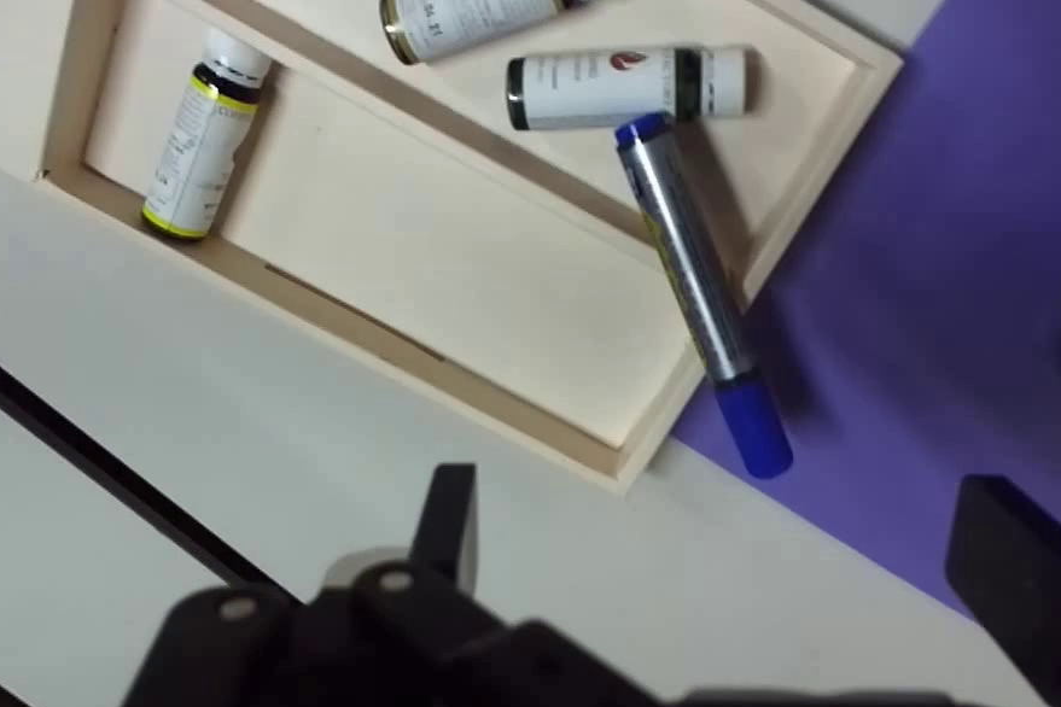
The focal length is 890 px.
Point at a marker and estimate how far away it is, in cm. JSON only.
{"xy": [688, 264], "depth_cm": 28.9}
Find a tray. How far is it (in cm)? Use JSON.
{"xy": [427, 227], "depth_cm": 33.9}
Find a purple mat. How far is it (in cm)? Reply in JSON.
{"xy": [888, 276], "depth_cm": 32.3}
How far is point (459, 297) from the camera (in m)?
0.35
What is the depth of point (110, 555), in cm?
43.2
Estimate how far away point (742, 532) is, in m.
0.38
